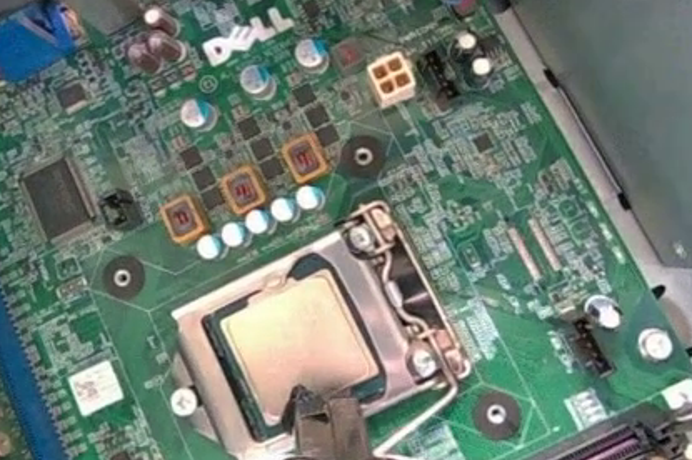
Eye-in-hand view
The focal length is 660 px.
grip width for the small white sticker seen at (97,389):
13 millimeters
